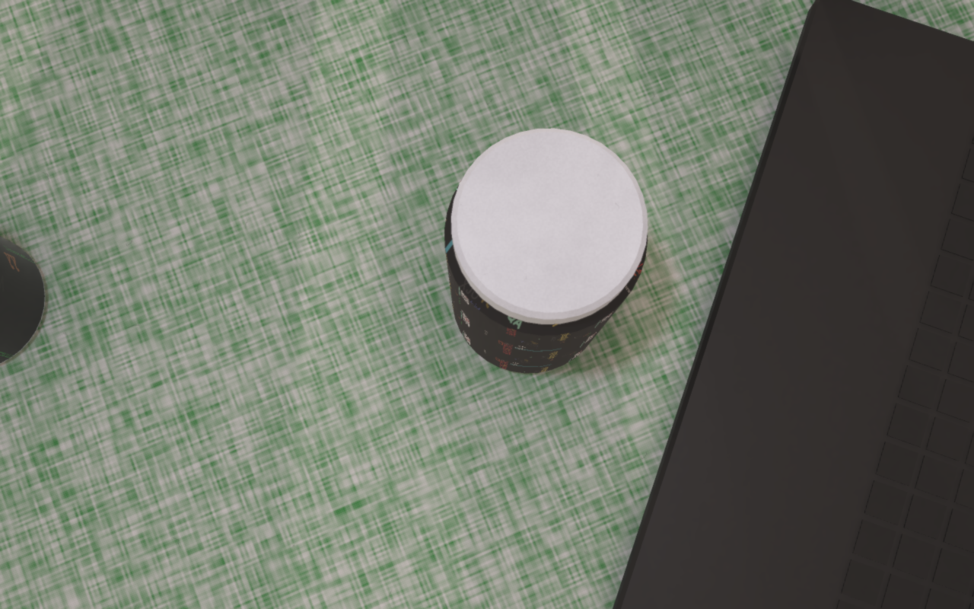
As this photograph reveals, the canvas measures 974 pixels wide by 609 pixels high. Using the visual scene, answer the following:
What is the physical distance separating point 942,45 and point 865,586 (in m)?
0.269

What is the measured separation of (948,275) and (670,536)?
0.184 m

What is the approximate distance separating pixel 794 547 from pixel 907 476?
0.206 ft

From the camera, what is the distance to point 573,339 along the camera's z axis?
0.390 m

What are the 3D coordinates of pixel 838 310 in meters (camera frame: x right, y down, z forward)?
(0.168, 0.003, 0.491)

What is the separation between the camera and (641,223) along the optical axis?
0.352m

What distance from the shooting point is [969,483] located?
1.563 feet

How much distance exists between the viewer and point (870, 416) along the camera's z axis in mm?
482

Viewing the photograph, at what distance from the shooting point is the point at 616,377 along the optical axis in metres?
0.496

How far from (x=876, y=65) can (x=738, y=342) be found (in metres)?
0.158

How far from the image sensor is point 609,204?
35.3 centimetres

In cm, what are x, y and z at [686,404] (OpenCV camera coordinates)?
(9.4, 4.7, 48.3)

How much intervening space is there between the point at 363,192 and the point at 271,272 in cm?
6.0

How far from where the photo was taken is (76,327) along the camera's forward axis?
0.498m

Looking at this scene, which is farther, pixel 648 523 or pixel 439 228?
pixel 439 228

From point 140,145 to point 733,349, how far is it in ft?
1.012

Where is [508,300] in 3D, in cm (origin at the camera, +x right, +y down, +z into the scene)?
(0.7, -0.1, 34.7)

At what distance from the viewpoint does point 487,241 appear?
35.0cm

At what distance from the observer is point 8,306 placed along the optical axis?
45.9 centimetres

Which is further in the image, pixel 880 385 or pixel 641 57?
pixel 641 57

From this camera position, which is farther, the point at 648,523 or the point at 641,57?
the point at 641,57
